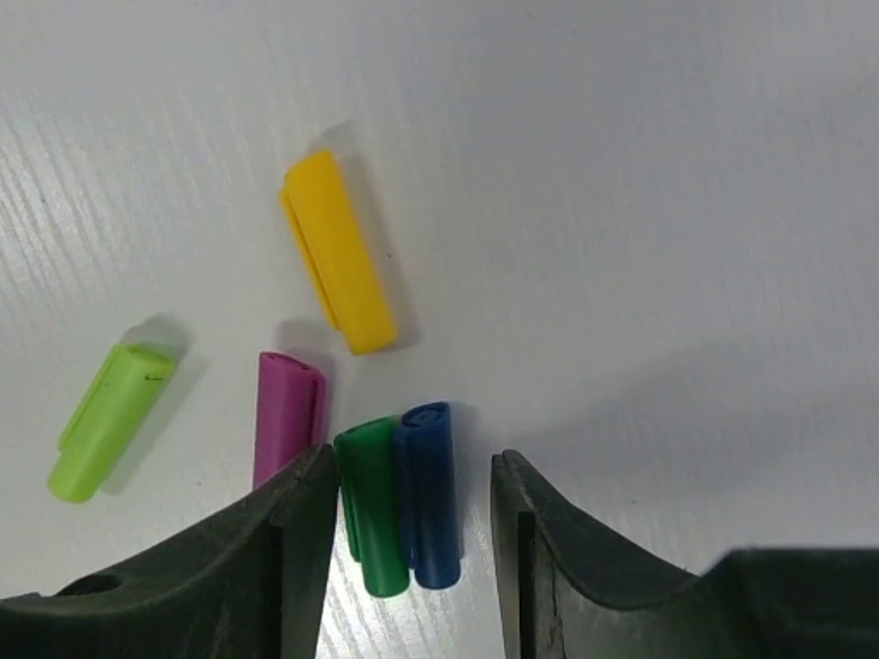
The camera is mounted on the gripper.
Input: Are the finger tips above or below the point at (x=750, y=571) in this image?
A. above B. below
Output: A
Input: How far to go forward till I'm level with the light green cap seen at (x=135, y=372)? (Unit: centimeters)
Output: 1.2 centimeters
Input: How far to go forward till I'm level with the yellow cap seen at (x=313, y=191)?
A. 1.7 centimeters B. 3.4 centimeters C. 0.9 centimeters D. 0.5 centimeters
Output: B
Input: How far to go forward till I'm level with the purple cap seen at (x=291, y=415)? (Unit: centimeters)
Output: 0.6 centimeters
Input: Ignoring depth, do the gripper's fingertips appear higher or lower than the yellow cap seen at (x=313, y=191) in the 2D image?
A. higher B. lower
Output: B
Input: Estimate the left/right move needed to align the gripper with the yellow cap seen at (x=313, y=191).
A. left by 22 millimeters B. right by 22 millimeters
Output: A
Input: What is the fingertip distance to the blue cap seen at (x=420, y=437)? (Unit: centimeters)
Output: 0.9 centimeters
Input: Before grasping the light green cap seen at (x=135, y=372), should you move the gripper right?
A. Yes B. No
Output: B
